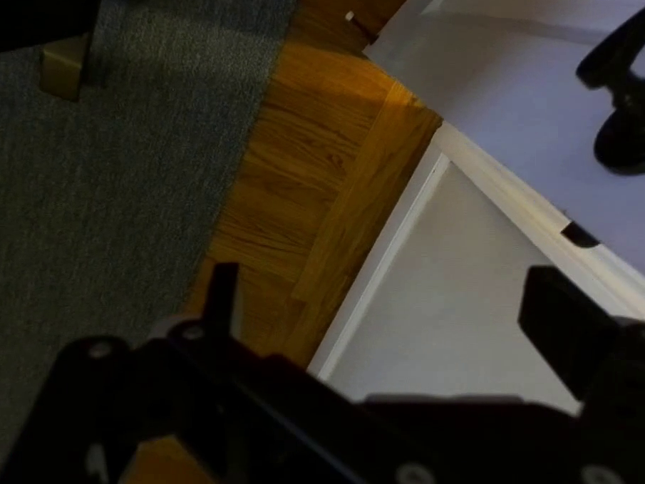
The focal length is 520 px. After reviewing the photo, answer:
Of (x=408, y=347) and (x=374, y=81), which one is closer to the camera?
(x=408, y=347)

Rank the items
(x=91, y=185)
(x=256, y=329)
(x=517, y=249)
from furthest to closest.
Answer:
(x=256, y=329) > (x=91, y=185) > (x=517, y=249)

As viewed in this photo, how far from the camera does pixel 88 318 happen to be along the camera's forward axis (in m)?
1.360

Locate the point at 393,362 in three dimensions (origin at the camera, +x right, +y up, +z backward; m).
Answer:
(0.136, -0.232, -1.020)

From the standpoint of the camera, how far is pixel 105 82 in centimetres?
110.8

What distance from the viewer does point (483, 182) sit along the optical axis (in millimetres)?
916

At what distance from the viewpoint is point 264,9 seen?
1.078m

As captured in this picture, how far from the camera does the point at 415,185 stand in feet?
3.998

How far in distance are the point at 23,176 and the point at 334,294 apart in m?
0.813

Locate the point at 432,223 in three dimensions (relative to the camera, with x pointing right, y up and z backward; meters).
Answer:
(0.221, 0.037, -1.076)

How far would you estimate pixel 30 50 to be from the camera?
3.514 ft

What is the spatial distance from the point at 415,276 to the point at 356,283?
0.317 meters

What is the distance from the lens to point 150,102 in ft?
3.720

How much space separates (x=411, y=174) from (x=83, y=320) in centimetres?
93.3

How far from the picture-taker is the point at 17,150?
1.159 metres

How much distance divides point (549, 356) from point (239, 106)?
1089 mm

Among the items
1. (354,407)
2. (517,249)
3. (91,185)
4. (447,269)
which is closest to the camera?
(354,407)

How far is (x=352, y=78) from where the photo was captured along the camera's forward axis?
1157mm

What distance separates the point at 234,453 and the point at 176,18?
3.705 feet

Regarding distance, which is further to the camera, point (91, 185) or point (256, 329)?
point (256, 329)

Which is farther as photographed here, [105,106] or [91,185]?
[91,185]

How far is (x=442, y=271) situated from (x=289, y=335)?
596mm

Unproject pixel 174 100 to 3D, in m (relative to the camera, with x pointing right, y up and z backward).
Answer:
(-0.326, 0.313, -1.137)
